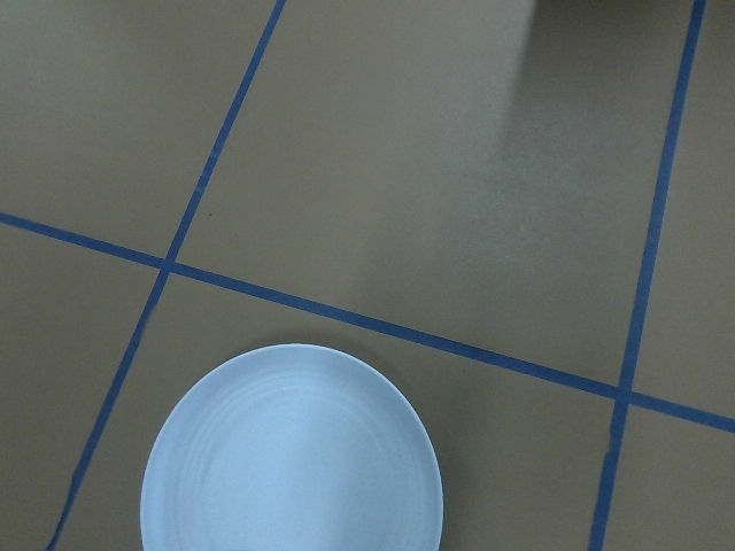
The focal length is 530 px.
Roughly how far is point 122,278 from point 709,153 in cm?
53.7

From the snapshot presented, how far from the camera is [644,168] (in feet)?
1.517

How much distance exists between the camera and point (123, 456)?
447 mm

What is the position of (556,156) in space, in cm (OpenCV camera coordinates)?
(16.7, -10.5, 47.5)

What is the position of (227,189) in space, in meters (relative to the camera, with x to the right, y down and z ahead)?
(-0.134, -0.080, 0.505)

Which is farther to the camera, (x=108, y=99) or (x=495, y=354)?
(x=108, y=99)

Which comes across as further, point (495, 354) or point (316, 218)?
point (316, 218)

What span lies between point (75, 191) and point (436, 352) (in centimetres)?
38.6

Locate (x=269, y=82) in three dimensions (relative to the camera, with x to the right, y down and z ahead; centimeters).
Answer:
(-10.0, -19.3, 53.3)

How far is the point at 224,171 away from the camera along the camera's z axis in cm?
51.1

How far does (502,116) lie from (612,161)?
10.5 cm

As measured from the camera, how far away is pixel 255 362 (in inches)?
17.23

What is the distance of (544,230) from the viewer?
45.8cm

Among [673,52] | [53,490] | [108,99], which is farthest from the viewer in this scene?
[108,99]

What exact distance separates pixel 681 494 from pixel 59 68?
707mm

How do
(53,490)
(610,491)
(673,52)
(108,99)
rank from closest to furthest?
(610,491), (53,490), (673,52), (108,99)

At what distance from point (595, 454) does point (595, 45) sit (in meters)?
0.369

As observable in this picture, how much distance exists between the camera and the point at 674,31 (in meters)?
0.495

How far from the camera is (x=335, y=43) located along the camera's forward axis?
1.758ft

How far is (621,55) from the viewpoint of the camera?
0.494 meters

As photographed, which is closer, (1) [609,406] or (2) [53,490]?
(1) [609,406]

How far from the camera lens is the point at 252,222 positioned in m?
0.493

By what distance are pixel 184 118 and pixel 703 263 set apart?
493 millimetres
